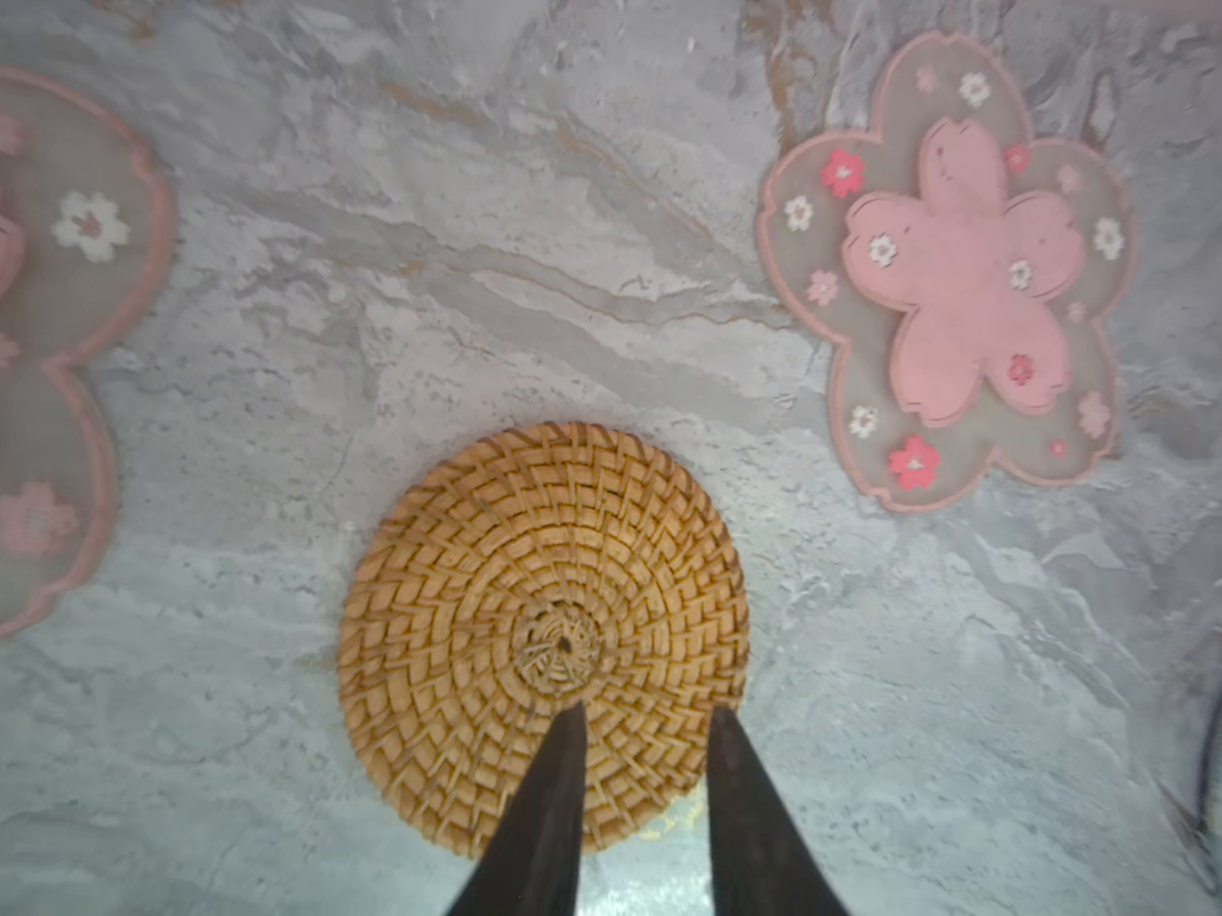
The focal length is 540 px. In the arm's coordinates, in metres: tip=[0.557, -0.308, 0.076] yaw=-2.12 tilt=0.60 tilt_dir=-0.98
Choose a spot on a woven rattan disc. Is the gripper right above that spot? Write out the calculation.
Woven rattan disc: at (543, 631)
Going straight down, the gripper lands at: (595, 641)
Error right in the picture ≈ -0.014 m
Error up in the picture ≈ 0.003 m
Picture right, in the arm's axes = (cos(yaw), sin(yaw)) = (cos(-2.12), sin(-2.12)) = (-0.522, -0.853)
Picture up, in the arm's axes = (-sin(yaw), cos(yaw)) = (0.853, -0.522)
Move = error right · picture right + error up · picture up = -0.014 · (-0.522, -0.853) + 0.003 · (0.853, -0.522) = (0.010, 0.010) m
Goal = tip + move = (0.557, -0.308) + (0.010, 0.010) = (0.567, -0.298) m
Distance to move = √(0.010² + 0.010²) = 0.014 m
Lined up (within 0.02 m)? 0.014 < 0.02, so yes
